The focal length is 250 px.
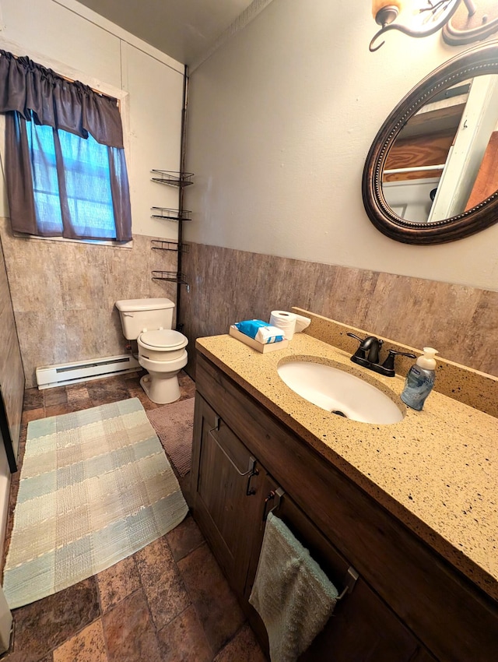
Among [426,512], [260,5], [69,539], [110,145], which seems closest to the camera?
[426,512]

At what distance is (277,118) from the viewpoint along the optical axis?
126 centimetres

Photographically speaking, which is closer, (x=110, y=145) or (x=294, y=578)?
(x=294, y=578)

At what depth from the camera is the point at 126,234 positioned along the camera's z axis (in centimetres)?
194

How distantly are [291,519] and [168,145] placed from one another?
2.48 metres

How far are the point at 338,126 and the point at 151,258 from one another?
5.44ft

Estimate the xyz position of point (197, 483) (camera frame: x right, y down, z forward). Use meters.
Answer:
(-0.23, 0.67, 1.11)

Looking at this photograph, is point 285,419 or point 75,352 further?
point 75,352

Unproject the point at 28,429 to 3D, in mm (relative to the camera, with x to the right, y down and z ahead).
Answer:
(-1383, 617, 1571)

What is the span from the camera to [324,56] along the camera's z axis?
104 cm

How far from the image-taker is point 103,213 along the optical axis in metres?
1.85

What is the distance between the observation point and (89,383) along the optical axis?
2088 mm

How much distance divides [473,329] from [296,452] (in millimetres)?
664

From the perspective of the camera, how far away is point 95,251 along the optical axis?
190 centimetres

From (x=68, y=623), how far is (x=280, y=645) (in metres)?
0.74

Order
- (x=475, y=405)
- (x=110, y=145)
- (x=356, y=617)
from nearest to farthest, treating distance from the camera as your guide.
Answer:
(x=356, y=617)
(x=475, y=405)
(x=110, y=145)

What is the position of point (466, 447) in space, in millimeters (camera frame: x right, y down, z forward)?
(498, 266, 574)

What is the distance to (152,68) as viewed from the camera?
1778 mm

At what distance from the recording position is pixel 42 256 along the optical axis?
174cm

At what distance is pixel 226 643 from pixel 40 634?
610mm

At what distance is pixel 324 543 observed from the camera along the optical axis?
1.84 feet

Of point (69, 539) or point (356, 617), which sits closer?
point (356, 617)

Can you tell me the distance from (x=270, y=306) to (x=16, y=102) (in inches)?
72.3
